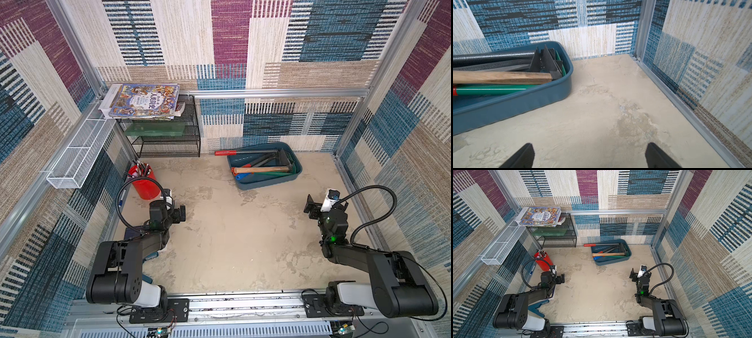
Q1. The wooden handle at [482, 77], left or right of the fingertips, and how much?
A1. Just about 211 millimeters to the left.

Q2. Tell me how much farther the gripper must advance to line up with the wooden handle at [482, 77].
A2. 155 millimeters or so.

